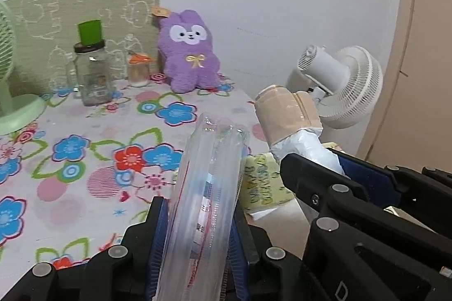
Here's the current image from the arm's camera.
Suppose the green cap near [90, 33] gets flicked horizontally so it leaves the picture as soon as possible. Does it go right or left?
Answer: left
Which of the roll near [290, 123] or the purple plush rabbit near [191, 53] could the wrist camera touch with a longer straight move?
Answer: the purple plush rabbit
To put the green cap near [90, 33] at the image centre by sliding the object itself, should it move right or left?
Answer: right
Suppose the frame gets spun around a half turn. Would the roll near [290, 123] then be to the left or right of the purple plush rabbit near [191, 53]?
Answer: left
A gripper starting at the camera moves straight at a fixed speed. Which of the roll near [290, 123] or the small orange-lidded jar near [138, 70] takes less time to reach?
Answer: the roll
